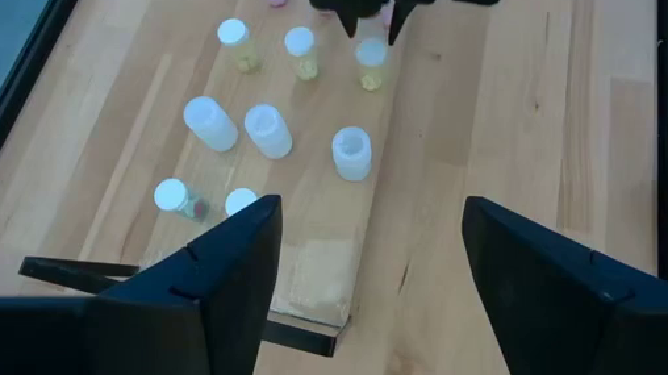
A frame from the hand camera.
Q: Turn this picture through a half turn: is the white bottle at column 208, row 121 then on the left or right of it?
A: right
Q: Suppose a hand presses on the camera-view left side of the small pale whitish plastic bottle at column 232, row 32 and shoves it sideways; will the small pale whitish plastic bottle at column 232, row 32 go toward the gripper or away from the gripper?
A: toward the gripper
